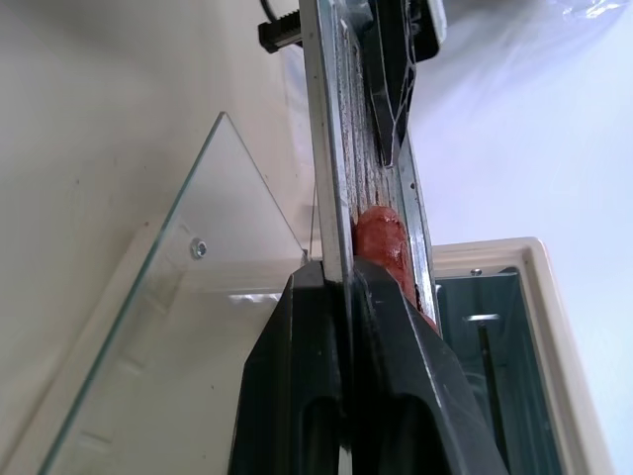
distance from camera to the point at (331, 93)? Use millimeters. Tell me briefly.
76 millimetres, roughly.
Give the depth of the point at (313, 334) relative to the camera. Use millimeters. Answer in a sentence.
It's about 64 millimetres away.
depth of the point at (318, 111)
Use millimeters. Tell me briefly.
75 millimetres or so.
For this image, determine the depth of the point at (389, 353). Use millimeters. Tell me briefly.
Estimated at 60 millimetres.
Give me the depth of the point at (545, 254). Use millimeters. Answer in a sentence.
That's 249 millimetres.
